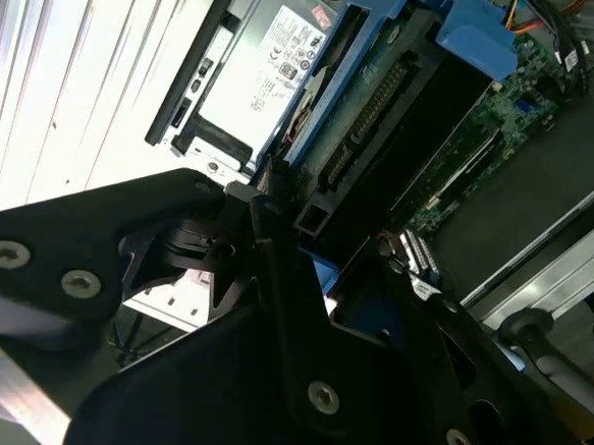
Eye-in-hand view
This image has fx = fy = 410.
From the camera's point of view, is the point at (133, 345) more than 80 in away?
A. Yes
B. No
B
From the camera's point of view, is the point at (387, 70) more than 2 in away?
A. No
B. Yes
B
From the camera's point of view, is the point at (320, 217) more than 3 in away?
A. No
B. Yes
B
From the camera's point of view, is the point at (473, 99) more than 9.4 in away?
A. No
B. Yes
A
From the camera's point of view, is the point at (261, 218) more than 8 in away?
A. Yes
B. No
B
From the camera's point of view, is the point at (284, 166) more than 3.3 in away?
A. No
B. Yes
B
